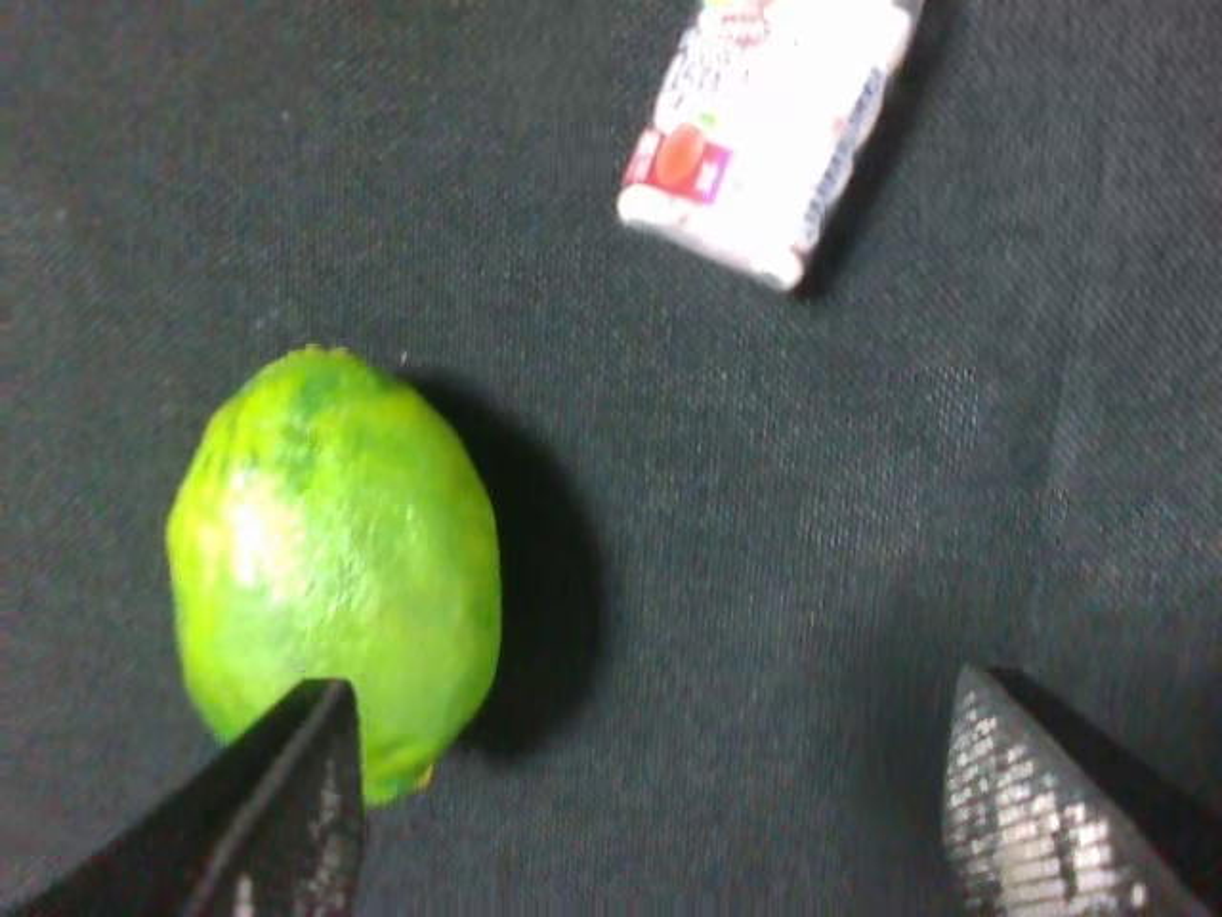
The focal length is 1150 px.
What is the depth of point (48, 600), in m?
0.267
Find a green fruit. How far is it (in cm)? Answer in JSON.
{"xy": [335, 554], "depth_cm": 20.5}
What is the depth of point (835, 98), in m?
0.210
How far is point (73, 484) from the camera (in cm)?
26.1
